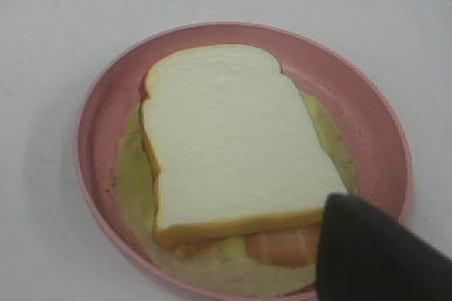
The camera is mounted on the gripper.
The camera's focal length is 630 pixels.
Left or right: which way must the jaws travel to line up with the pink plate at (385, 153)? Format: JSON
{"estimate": "right"}
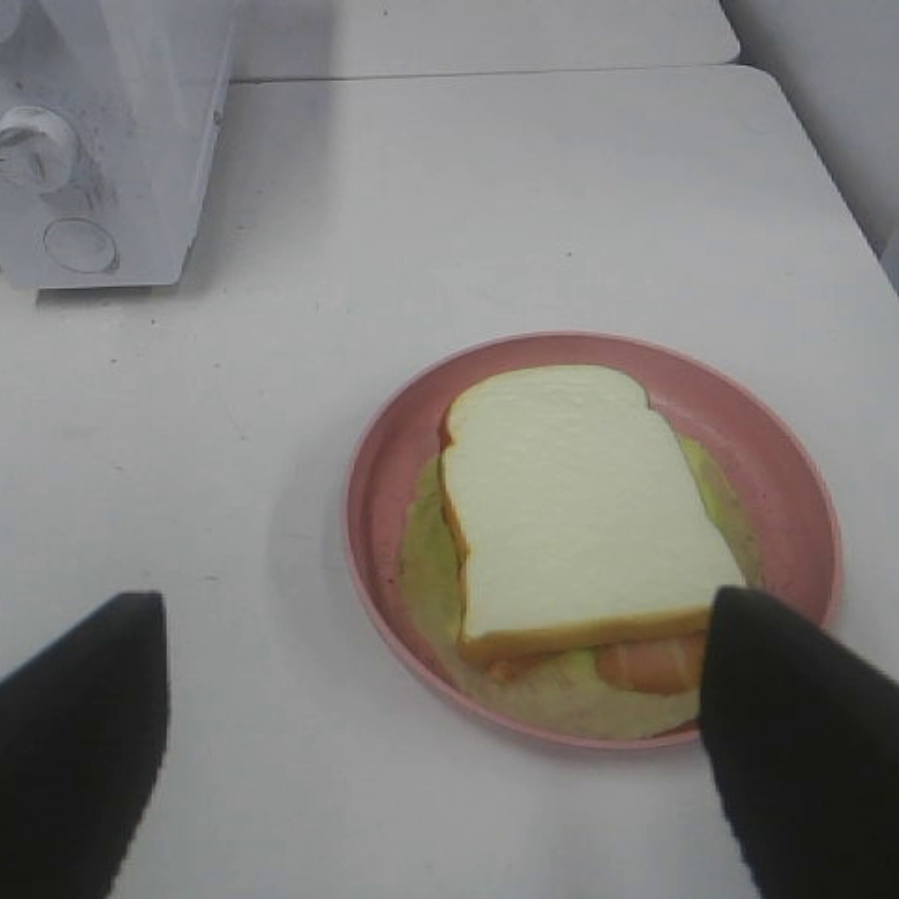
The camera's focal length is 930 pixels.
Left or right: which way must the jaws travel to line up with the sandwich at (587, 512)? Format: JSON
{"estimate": "right"}
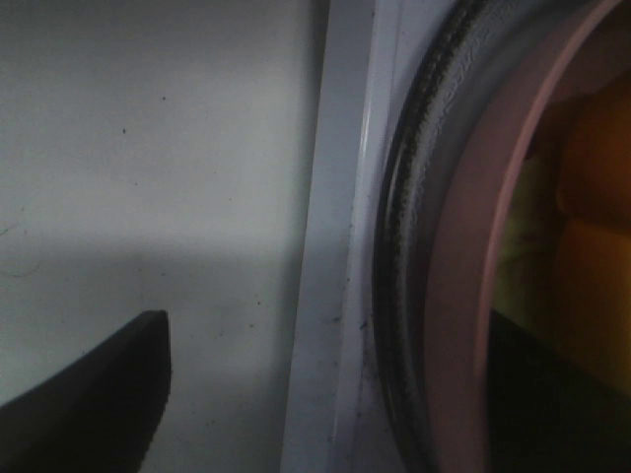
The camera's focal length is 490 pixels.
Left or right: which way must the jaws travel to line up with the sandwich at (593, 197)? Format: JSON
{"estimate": "right"}
